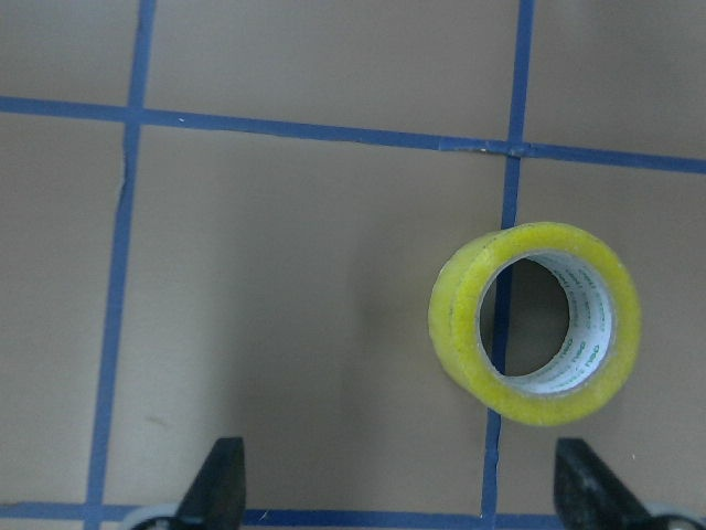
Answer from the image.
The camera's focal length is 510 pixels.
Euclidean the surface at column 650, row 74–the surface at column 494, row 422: 25.6cm
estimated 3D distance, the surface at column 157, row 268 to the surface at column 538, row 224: 22.7cm
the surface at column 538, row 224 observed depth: 28.7cm
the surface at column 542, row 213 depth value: 33.6cm
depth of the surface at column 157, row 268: 31.4cm
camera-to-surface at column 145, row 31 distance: 31.9cm
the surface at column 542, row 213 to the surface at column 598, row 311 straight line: 7.4cm
